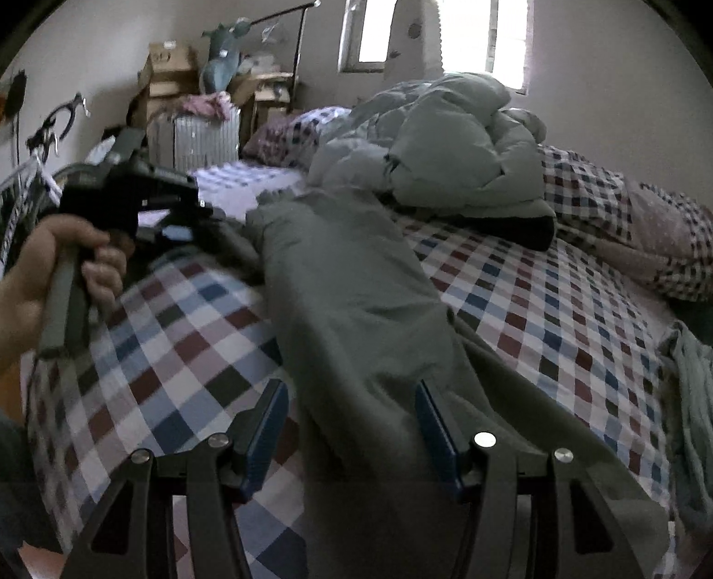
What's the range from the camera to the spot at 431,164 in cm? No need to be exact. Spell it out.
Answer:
Forty-two centimetres
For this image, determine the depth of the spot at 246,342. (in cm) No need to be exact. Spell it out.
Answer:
Twenty centimetres
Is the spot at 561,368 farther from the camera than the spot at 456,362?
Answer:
Yes
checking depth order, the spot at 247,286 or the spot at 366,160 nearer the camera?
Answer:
The spot at 247,286
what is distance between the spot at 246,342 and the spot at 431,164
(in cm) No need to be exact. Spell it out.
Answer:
Thirty-nine centimetres
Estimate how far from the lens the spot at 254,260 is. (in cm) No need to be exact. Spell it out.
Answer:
Twenty-eight centimetres
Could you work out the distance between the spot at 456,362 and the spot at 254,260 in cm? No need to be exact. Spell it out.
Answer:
Twenty-two centimetres
